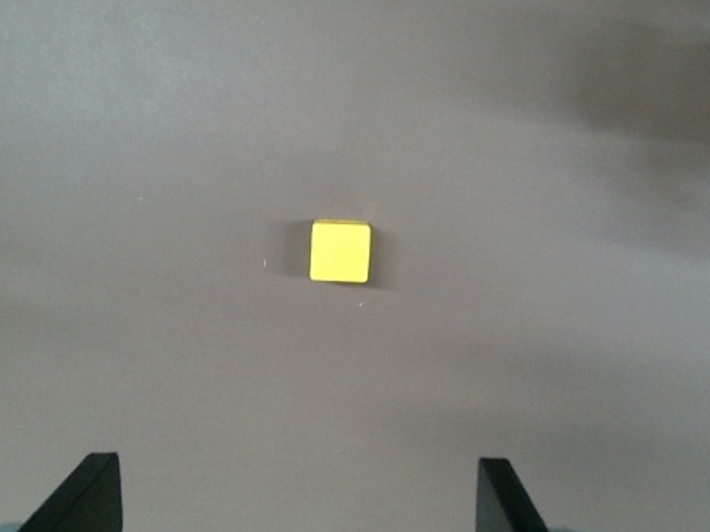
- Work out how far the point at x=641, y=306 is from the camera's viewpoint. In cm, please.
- 57.8 cm.
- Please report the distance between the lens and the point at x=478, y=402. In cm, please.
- 59.1 cm.
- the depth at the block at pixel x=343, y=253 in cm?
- 52.1 cm.
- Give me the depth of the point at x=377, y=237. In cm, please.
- 56.8 cm.
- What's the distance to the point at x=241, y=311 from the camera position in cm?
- 57.8 cm.
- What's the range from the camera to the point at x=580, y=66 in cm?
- 54.6 cm.
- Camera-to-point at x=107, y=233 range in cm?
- 56.7 cm.
